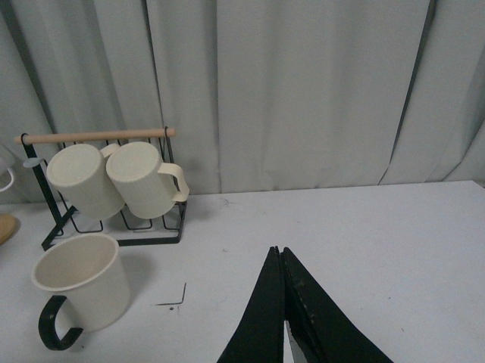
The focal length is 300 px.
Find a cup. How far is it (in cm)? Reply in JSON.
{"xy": [79, 272], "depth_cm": 40.0}
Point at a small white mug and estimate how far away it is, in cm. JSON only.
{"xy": [76, 169], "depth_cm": 40.7}
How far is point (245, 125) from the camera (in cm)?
53.6
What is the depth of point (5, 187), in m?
0.523
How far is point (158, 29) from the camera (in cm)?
42.9
